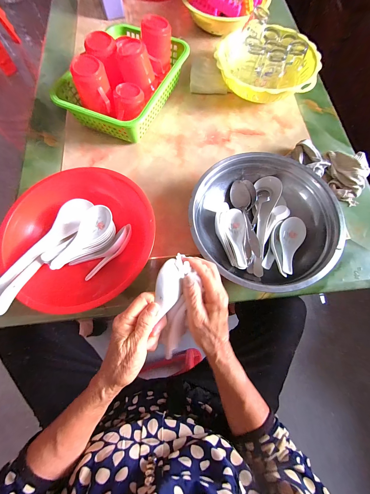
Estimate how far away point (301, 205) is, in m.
0.35
